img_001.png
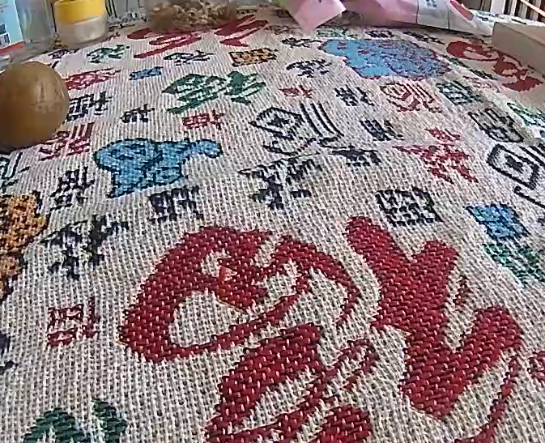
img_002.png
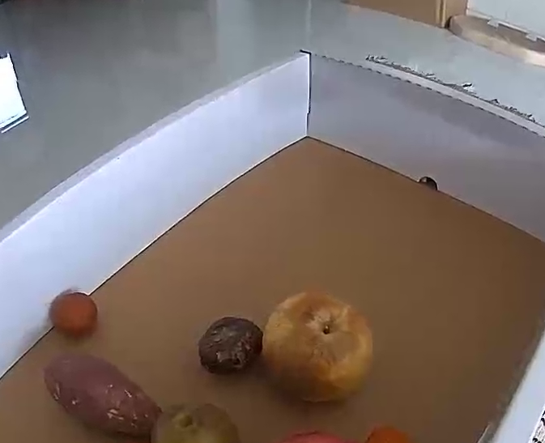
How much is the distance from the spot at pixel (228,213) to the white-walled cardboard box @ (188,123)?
Roughly 9.2 centimetres.
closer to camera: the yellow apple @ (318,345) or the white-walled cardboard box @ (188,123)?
The yellow apple.
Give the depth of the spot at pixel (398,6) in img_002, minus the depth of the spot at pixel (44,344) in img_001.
246.3 centimetres.
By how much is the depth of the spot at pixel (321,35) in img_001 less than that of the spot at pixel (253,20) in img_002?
220.6 centimetres.
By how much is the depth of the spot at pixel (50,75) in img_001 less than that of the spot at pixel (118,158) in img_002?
8.2 centimetres.
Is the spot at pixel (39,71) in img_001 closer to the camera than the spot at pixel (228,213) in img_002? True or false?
True.
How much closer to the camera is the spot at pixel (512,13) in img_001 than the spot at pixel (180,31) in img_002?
59.5 centimetres.
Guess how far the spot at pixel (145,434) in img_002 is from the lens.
Roughly 25.7 centimetres.
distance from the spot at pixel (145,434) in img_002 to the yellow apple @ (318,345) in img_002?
Roughly 11.1 centimetres.
